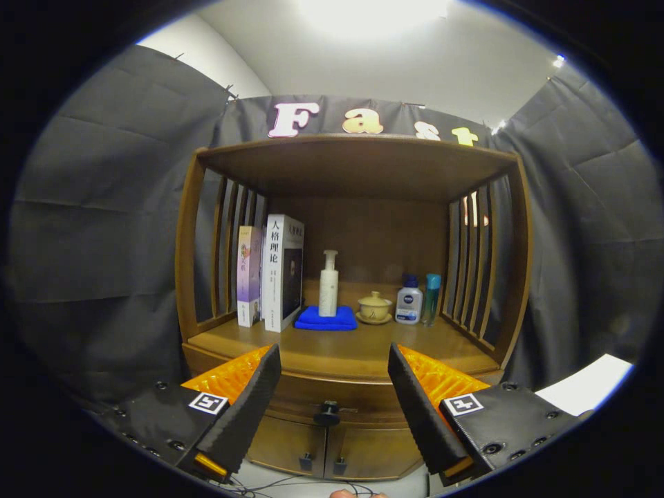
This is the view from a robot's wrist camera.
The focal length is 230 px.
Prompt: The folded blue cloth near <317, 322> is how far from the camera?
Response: The folded blue cloth near <317, 322> sits about 0.456 m away.

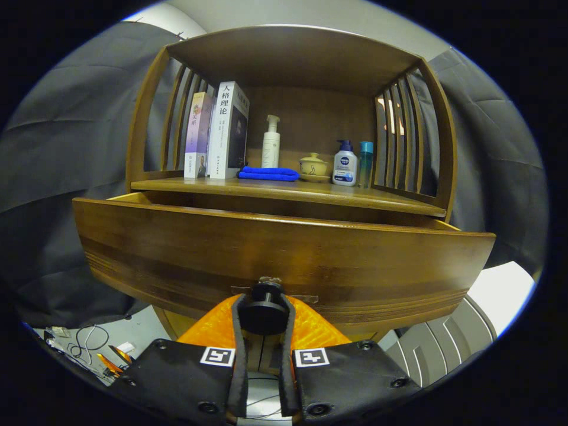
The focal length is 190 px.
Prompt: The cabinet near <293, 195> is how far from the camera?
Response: The cabinet near <293, 195> sits about 0.253 m away.

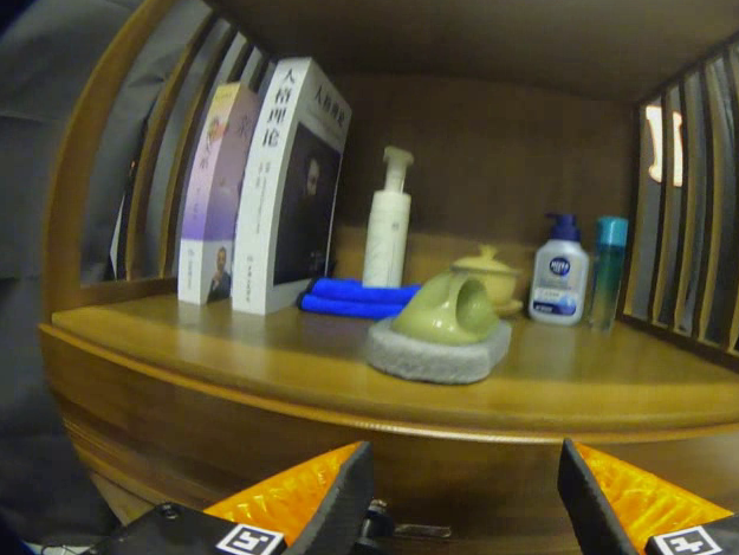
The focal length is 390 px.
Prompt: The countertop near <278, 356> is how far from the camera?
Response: The countertop near <278, 356> sits about 0.225 m away.

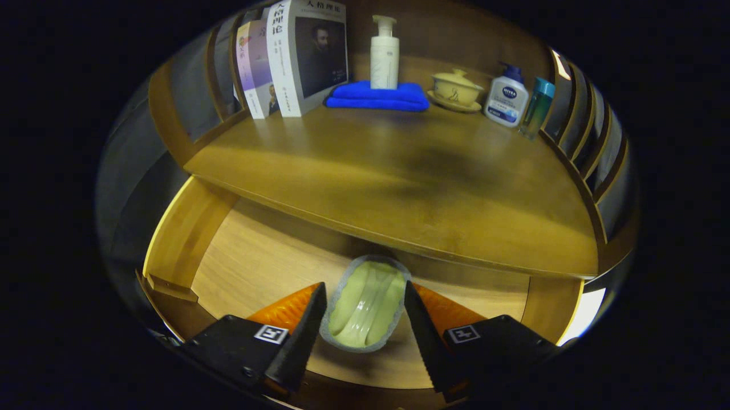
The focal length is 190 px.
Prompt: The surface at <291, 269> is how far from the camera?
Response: The surface at <291, 269> sits about 0.198 m away.

